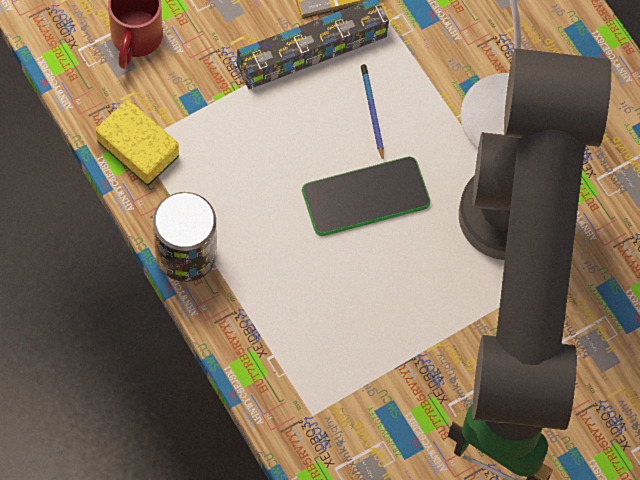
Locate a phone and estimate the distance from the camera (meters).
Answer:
[365,196], 2.808 meters

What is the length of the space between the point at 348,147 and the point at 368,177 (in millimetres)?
50

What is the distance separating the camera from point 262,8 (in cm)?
290.8

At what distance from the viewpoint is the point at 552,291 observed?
2.328 meters

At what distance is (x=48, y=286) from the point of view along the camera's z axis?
360.3 centimetres

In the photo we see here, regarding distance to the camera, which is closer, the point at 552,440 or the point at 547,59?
the point at 547,59

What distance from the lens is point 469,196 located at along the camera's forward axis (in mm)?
2785

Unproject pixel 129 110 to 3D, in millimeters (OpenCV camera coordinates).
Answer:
(-232, -157, 2805)

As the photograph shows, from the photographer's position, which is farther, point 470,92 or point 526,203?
point 470,92

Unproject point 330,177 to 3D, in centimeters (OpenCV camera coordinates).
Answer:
(1.3, -7.6, 281.6)

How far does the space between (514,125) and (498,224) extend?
0.476 meters

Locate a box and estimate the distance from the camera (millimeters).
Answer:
(312,43), 2842 millimeters

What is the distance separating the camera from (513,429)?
7.873 feet

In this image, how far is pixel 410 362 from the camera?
2740 mm

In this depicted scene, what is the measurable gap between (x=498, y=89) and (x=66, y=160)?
1.038m

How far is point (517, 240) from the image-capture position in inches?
91.57

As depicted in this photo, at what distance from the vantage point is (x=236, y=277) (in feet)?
9.092

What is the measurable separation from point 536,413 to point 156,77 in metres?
0.771

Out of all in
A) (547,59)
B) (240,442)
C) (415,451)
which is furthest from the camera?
(240,442)
